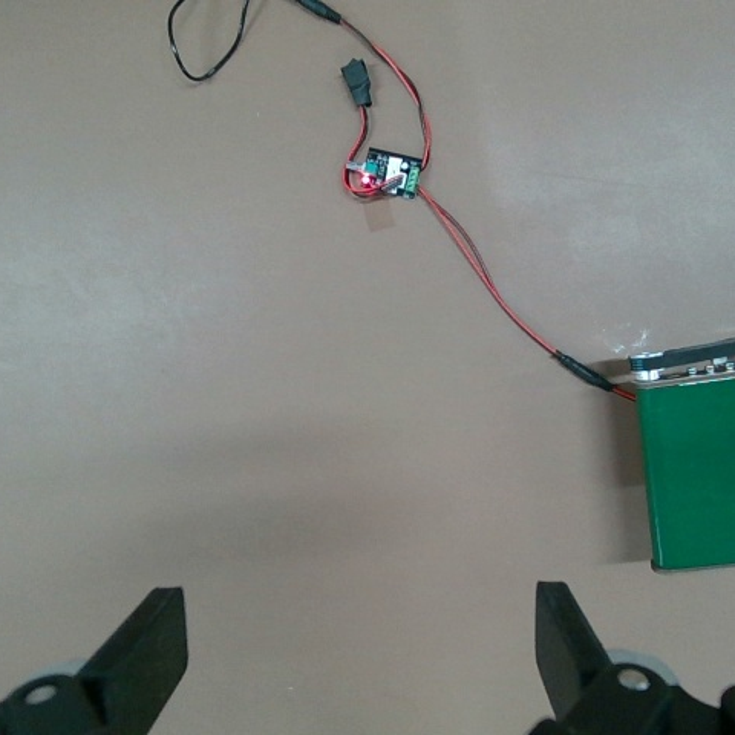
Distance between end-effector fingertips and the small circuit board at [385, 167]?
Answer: 430 mm
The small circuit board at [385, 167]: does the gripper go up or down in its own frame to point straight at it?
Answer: up
